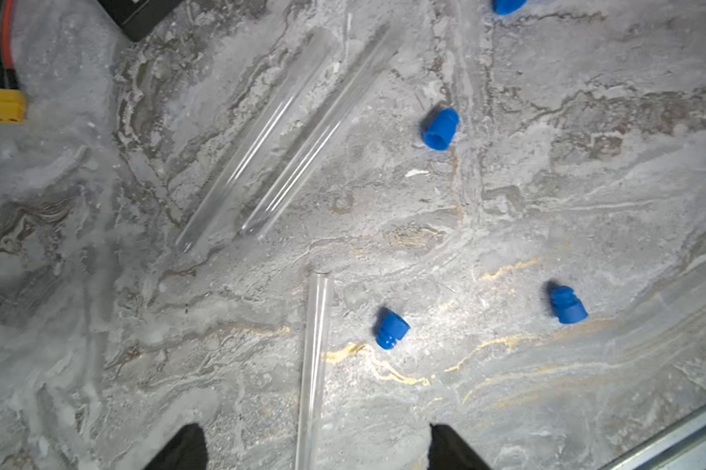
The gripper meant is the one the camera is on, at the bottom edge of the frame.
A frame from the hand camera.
What is the depth value of the yellow connector at pixel (6, 100)? -> Judging by eye, the yellow connector at pixel (6, 100) is 18 cm from the camera.
to reach the yellow connector at pixel (6, 100) do the jaws go right? Return a boolean. -> False
Relative to the hand, does the blue stopper at pixel (438, 135) fall on the left or right? -> In the photo, the blue stopper at pixel (438, 135) is found to the right of the gripper.
